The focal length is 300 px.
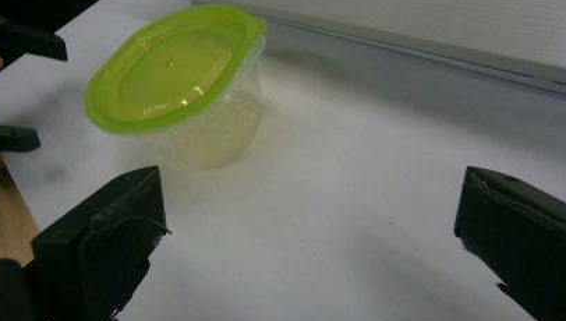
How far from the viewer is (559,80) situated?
15.2cm

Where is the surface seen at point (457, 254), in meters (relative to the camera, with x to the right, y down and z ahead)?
(0.077, 0.041, 0.132)

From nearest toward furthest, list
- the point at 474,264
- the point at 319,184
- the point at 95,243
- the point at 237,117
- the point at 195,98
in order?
the point at 95,243, the point at 474,264, the point at 195,98, the point at 319,184, the point at 237,117

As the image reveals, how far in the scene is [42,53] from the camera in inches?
10.58

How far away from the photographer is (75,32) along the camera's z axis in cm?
39.4

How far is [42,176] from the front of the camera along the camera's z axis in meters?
0.248

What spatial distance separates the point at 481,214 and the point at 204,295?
0.434 ft

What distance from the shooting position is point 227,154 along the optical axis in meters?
0.203

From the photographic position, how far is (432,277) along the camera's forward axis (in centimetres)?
13.1

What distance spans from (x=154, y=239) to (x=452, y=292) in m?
0.119

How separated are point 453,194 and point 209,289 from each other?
0.430ft

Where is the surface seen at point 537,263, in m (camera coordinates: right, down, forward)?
(0.055, 0.022, 0.065)

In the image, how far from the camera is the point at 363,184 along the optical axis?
0.163m

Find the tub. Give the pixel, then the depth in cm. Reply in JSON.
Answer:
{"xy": [180, 90], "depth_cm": 16.1}

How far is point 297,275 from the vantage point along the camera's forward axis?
0.147m

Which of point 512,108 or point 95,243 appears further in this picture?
point 512,108

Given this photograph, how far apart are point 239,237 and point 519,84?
0.580 feet

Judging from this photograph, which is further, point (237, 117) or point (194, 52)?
point (237, 117)
